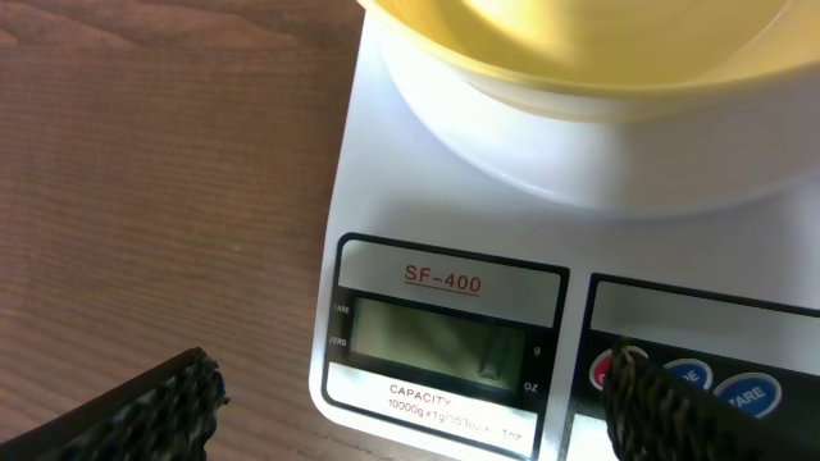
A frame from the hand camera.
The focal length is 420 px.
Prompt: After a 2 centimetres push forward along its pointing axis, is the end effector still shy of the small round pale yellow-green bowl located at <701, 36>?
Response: Yes

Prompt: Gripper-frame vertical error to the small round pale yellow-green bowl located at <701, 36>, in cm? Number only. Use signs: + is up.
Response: 7.1

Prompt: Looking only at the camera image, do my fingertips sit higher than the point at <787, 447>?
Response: Yes

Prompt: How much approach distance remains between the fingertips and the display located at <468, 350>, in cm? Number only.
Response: 2.3

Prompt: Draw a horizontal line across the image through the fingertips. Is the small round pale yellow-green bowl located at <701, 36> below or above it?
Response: Above

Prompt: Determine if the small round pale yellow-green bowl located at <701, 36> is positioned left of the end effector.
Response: No

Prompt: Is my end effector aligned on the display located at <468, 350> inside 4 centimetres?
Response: Yes

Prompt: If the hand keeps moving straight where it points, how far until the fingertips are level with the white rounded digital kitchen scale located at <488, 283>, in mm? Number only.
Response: 29

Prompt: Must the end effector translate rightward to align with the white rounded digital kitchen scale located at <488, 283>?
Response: Yes

